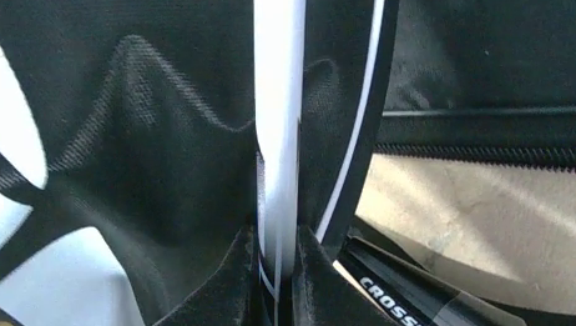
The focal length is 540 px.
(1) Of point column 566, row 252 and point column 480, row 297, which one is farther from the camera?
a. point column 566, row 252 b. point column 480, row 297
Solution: b. point column 480, row 297
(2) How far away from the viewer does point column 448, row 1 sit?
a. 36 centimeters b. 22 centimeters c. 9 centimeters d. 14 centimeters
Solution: d. 14 centimeters
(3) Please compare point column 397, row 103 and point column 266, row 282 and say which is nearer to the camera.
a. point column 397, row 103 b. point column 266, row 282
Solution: b. point column 266, row 282
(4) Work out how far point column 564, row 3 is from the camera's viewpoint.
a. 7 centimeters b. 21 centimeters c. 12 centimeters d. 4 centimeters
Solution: c. 12 centimeters
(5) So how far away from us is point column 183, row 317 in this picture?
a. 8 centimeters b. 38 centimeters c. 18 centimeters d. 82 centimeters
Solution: a. 8 centimeters
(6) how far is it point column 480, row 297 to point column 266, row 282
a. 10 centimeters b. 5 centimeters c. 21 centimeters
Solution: a. 10 centimeters
